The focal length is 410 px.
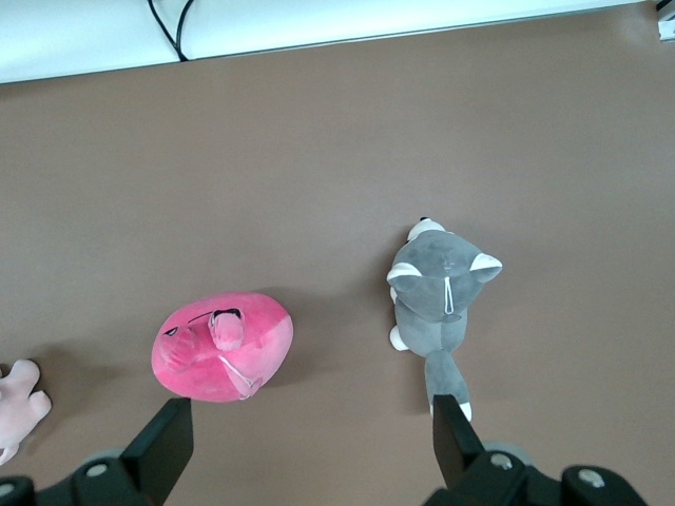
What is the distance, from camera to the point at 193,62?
2.083 ft

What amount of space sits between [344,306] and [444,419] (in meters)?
0.51

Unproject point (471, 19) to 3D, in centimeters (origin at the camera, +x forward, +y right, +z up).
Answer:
(63.1, 20.5, 36.7)

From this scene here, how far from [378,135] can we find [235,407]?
0.48m

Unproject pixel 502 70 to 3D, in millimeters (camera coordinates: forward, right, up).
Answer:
(637, 255, 291)

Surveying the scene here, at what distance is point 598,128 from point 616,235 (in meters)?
0.17

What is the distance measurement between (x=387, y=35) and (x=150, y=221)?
472mm

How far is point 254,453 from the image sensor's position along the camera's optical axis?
25.09 inches

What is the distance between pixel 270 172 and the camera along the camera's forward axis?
0.64 m

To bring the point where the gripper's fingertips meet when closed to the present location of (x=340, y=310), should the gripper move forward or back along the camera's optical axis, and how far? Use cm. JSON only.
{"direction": "forward", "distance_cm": 47.3}

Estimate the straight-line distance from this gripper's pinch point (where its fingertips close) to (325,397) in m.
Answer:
0.50

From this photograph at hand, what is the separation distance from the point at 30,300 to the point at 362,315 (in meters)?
0.52

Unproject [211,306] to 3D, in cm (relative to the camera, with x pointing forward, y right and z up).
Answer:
(51.4, -16.2, -6.5)

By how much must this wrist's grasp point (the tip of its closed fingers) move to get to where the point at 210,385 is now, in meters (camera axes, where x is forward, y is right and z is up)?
(0.345, -0.151, -0.104)

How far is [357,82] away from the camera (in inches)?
25.03

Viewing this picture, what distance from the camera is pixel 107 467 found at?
0.10 metres

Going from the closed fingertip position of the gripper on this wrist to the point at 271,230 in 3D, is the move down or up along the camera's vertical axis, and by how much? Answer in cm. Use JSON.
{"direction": "up", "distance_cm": 9.8}

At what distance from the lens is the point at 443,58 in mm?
637

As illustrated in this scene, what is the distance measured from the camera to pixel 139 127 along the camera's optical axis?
0.63m

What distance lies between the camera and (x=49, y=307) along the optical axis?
63.4 centimetres

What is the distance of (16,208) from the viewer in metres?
0.63

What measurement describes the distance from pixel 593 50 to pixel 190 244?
70.3cm
